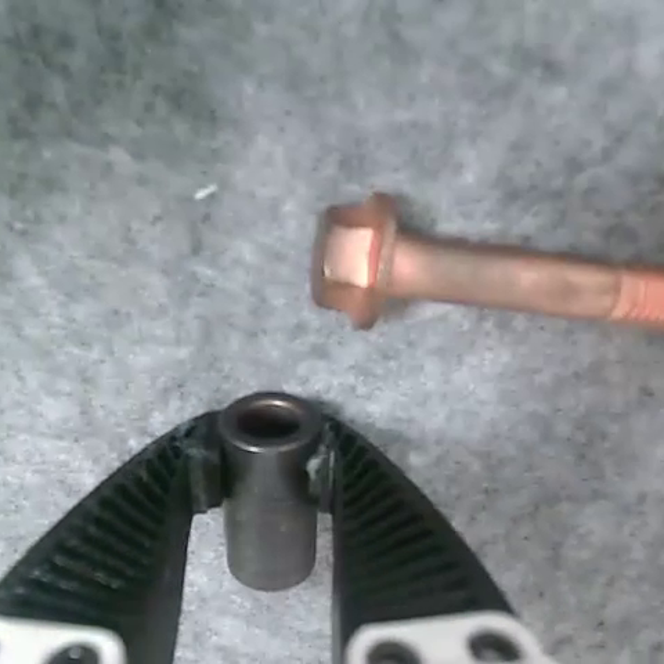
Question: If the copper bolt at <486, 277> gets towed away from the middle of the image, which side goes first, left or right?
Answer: right

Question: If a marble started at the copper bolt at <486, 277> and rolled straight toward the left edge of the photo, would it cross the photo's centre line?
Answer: yes

